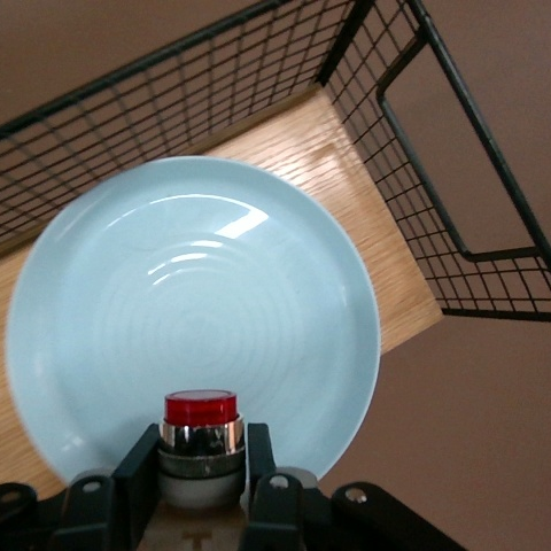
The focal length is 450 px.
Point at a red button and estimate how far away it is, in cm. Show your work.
Pixel: (188, 408)
Edge pixels: (166, 410), (236, 405)
Apparent size = sqrt((236 - 166)**2 + (410 - 405)**2) = 70 px
True size ~ 2.2 cm
Depth = focal length * true size / apparent size = 450 * 2.2 / 70 = 14.1 cm
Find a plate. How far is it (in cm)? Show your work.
Pixel: (193, 272)
Edge pixels: (8, 321), (377, 314)
Apparent size = sqrt((377 - 8)**2 + (321 - 314)**2) = 369 px
True size ~ 18.0 cm
Depth = focal length * true size / apparent size = 450 * 18.0 / 369 = 22.0 cm
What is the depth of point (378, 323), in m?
0.228
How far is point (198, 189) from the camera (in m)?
0.221
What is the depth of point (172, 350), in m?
0.225
